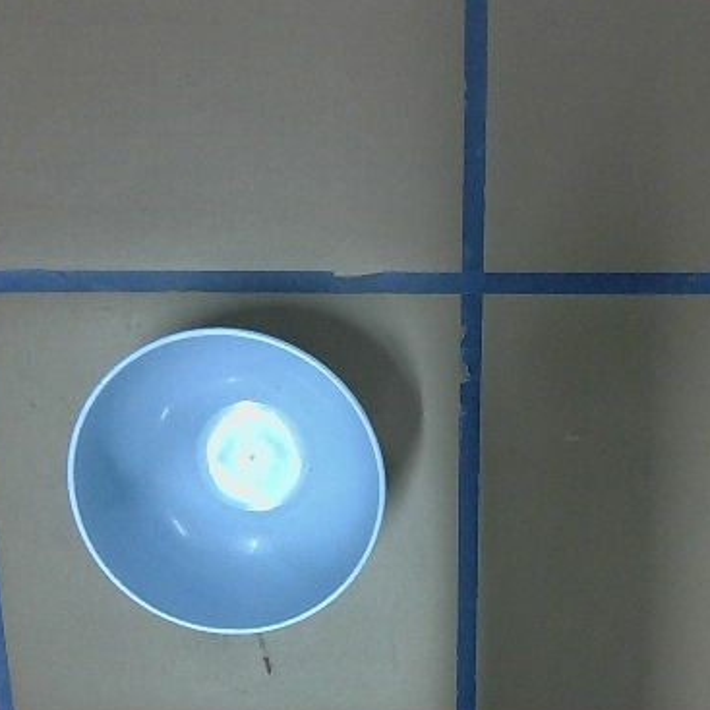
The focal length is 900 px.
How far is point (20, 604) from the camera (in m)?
0.46
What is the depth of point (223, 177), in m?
0.41
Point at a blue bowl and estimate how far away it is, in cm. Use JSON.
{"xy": [231, 488], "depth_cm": 43.6}
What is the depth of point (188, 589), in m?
0.41
